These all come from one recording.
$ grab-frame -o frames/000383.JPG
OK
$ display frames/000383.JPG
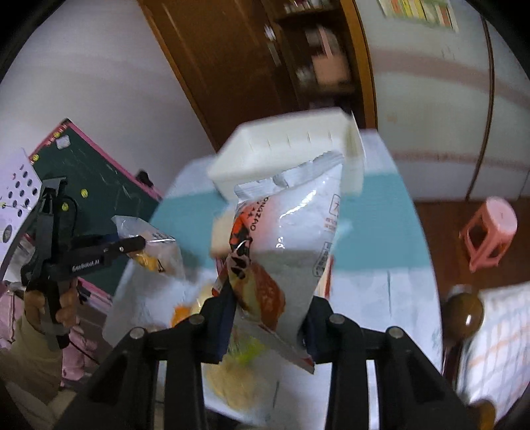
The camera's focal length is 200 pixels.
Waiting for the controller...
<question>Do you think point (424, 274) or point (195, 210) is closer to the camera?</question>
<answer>point (424, 274)</answer>
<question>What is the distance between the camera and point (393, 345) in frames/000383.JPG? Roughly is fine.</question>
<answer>approximately 55 millimetres</answer>
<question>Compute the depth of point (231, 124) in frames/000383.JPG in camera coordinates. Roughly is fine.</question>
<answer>approximately 1548 millimetres</answer>
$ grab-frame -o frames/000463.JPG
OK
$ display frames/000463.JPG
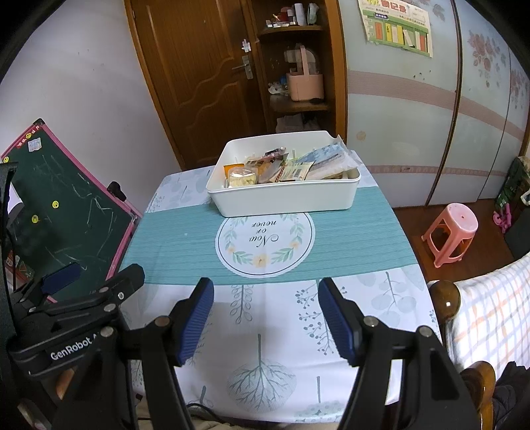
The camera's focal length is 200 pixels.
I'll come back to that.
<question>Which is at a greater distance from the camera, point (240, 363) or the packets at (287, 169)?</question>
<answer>the packets at (287, 169)</answer>
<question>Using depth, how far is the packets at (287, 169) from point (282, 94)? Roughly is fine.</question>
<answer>approximately 968 millimetres</answer>
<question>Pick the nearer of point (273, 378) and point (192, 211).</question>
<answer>point (273, 378)</answer>
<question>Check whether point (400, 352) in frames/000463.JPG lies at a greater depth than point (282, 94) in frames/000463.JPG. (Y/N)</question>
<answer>N</answer>
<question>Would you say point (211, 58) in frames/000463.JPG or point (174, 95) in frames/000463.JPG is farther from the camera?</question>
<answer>point (174, 95) in frames/000463.JPG</answer>
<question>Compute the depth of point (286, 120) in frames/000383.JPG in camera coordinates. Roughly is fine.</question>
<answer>approximately 485 millimetres</answer>
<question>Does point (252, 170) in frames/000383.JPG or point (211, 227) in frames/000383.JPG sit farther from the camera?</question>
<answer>point (211, 227) in frames/000383.JPG</answer>
